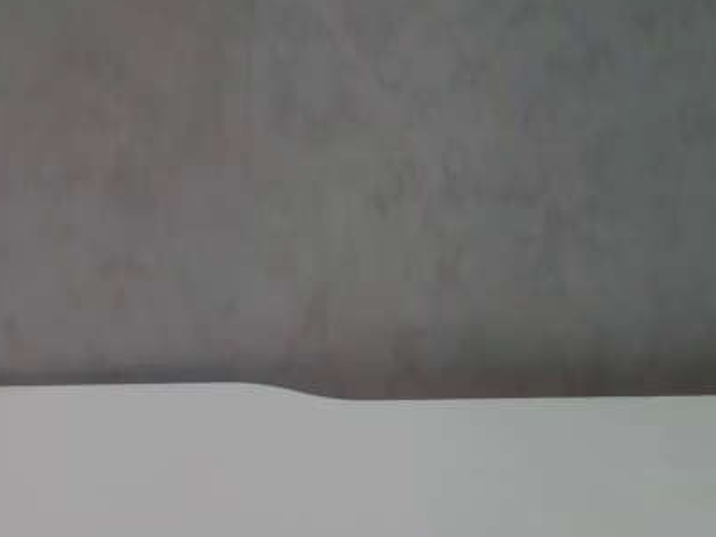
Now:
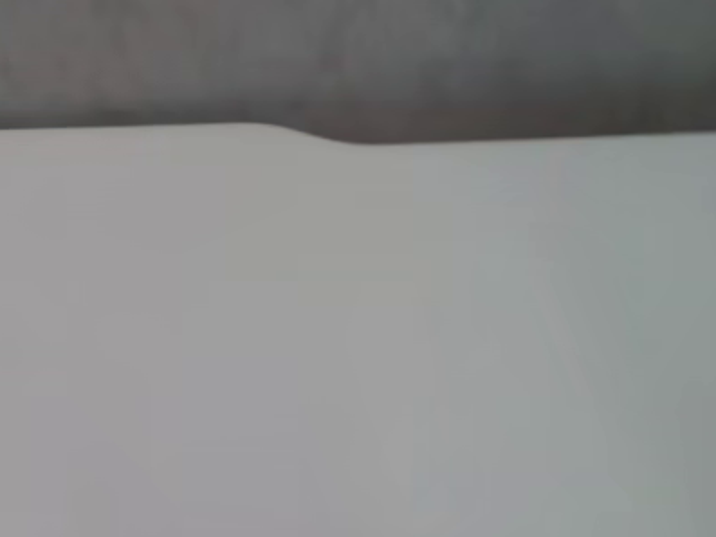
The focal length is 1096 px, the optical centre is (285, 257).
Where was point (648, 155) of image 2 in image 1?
[612, 407]
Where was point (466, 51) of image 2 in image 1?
[437, 316]
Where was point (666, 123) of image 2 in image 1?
[617, 389]
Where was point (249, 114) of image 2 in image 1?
[238, 373]
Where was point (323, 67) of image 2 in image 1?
[309, 328]
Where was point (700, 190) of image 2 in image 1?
[667, 434]
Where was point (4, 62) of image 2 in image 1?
[10, 318]
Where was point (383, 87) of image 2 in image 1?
[362, 349]
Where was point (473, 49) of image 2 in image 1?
[443, 314]
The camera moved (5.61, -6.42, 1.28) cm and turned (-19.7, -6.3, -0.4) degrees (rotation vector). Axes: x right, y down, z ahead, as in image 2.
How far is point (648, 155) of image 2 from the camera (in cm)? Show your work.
Same point in image 1: (612, 407)
Lens distortion: small
With the camera's turn undone = (612, 407) rotated by (19.7, 6.3, 0.4) degrees = (755, 27)
Shift in y = 27 - 155 = -128 px
Pixels from centre = 27 - 257 = -230 px
Depth = (focal length × move down - pixels from centre × move ahead) / shift = (1096 × (-6.42) - (-230) × 1.28) / (-128) = (-7036.32 - (-294.4)) / (-128) = -6741.92 / (-128) = 52.7 cm
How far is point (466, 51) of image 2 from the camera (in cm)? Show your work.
Same point in image 1: (437, 316)
Lens distortion: small
With the camera's turn undone = (437, 316) rotated by (19.7, 6.3, 0.4) degrees = (574, -72)
Shift in y = -72 - 51 = -123 px
Pixels from centre = -72 - 257 = -329 px
Depth = (focal length × move down - pixels from centre × move ahead) / shift = (1096 × (-6.42) - (-329) × 1.28) / (-123) = (-7036.32 - (-421.12)) / (-123) = -6615.2 / (-123) = 53.8 cm
